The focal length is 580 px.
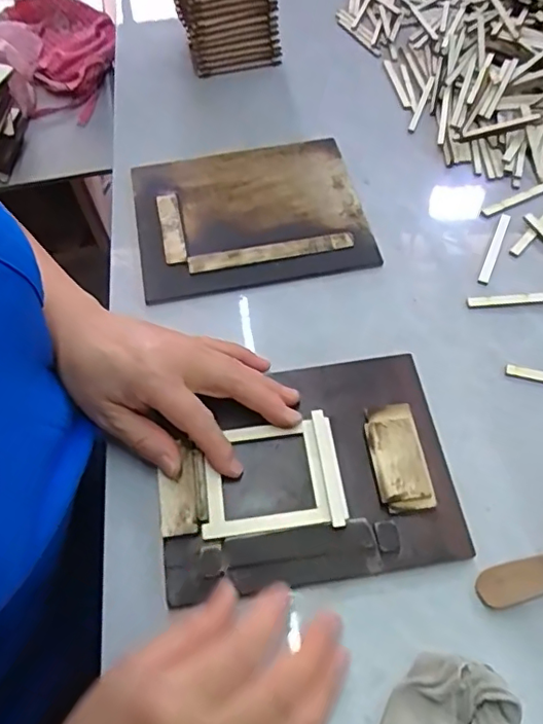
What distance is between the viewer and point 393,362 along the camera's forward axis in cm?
42.8

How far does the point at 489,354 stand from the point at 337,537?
0.604 feet

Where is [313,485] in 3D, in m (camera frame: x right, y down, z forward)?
(0.027, 0.080, 0.376)

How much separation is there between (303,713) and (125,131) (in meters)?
0.584

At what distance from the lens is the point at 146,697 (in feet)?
0.844

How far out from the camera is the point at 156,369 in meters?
0.363

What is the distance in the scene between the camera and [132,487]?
396 millimetres

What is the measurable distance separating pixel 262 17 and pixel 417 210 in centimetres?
25.9

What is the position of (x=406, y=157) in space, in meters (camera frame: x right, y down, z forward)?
(0.131, -0.198, 0.562)

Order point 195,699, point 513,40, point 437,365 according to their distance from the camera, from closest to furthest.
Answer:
point 195,699 < point 437,365 < point 513,40

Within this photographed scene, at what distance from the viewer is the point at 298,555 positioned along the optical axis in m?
0.355

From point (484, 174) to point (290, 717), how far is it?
0.470 meters

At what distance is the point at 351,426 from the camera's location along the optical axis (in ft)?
1.295

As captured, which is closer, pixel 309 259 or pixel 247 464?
pixel 247 464

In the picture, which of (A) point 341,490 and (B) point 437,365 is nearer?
(A) point 341,490

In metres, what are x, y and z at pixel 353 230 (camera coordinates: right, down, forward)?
(0.070, -0.112, 0.495)

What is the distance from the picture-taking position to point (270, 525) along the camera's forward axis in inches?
14.28

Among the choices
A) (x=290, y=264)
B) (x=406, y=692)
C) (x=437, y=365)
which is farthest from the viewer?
(x=290, y=264)

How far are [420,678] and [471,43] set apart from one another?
605mm

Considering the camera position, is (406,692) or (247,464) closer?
(406,692)

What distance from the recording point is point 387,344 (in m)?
0.437

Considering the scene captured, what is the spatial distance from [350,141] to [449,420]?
33.7 centimetres

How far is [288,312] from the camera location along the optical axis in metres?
0.450
